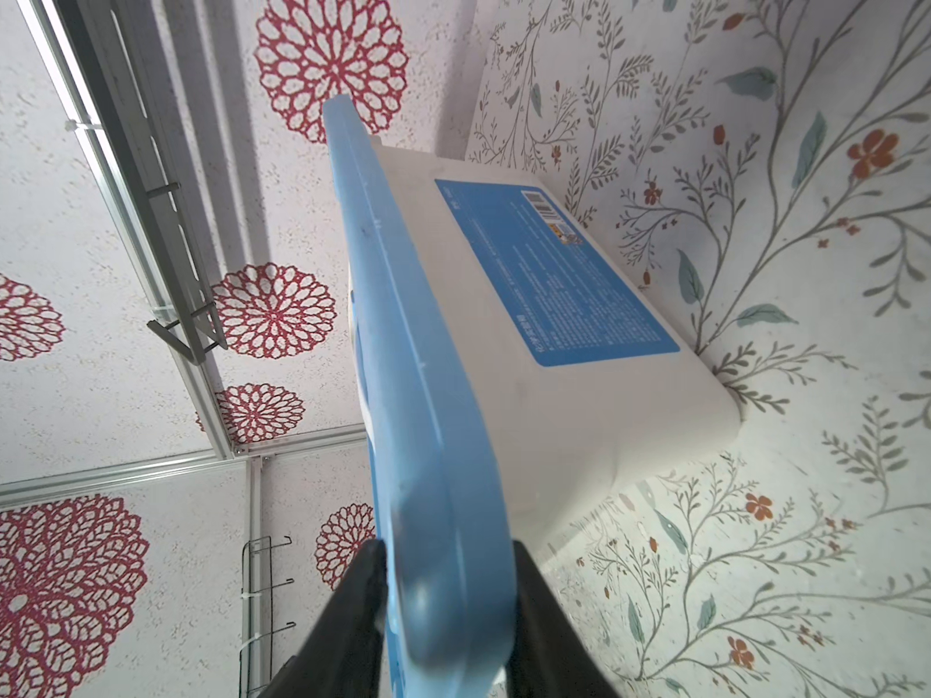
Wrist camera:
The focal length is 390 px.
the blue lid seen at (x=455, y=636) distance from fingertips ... 2.5 cm
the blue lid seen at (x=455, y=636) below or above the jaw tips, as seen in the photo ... below
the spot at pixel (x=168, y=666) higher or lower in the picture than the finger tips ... lower
